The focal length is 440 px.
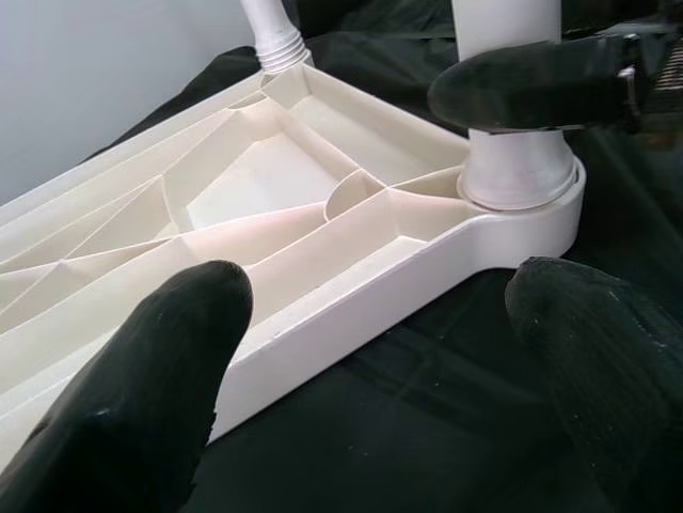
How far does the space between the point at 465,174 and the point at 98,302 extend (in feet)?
0.508

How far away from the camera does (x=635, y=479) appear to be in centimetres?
6.2

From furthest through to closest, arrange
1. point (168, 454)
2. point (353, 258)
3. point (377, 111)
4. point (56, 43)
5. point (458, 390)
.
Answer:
point (56, 43)
point (377, 111)
point (353, 258)
point (458, 390)
point (168, 454)

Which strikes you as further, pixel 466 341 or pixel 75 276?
pixel 75 276

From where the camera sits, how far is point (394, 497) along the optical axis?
120 mm

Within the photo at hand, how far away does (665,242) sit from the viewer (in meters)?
0.151

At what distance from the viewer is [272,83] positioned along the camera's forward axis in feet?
0.936

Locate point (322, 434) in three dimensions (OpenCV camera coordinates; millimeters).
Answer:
(-7, 55, 137)

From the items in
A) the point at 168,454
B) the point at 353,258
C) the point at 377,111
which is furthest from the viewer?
the point at 377,111

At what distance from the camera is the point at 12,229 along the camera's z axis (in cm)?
27.8

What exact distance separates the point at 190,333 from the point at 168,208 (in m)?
0.163

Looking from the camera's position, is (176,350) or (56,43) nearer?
(176,350)

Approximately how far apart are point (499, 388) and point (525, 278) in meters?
0.051

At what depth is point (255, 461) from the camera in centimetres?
13.8

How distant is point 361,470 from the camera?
127mm

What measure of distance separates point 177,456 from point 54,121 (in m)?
0.563

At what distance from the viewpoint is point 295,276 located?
0.530ft

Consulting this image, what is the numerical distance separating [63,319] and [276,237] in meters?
0.098

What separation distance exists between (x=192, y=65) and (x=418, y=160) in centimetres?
45.9

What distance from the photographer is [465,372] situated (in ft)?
0.446

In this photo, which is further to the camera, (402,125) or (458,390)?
(402,125)

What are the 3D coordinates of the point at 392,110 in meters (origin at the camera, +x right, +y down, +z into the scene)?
(0.022, -0.072, 0.212)

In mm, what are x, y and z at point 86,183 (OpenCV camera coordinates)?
(-162, -47, 271)
